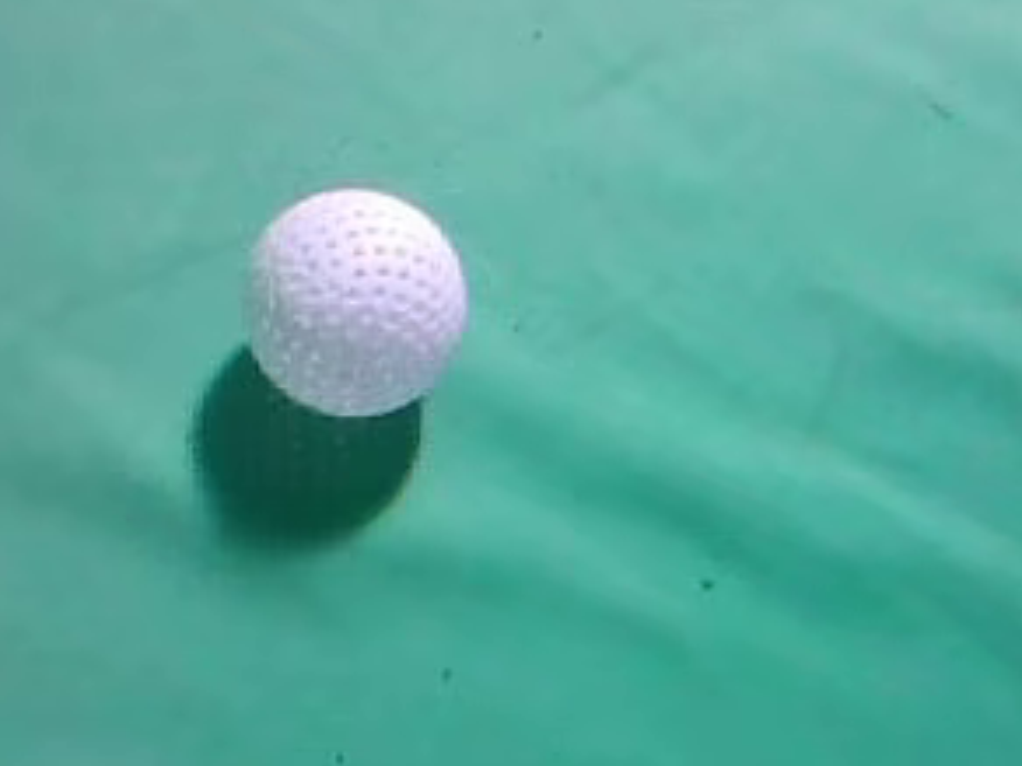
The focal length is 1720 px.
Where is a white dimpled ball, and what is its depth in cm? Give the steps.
Pixel: (351, 274)
Endpoints: (358, 190), (358, 414)
Size in pixels = 414 - 190 = 224 px
True size ≈ 3.8 cm
Distance = focal length * true size / size in pixels = 1720 * 3.8 / 224 = 29.2 cm
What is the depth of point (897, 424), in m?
0.35
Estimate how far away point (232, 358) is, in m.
0.32
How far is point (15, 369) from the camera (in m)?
0.31
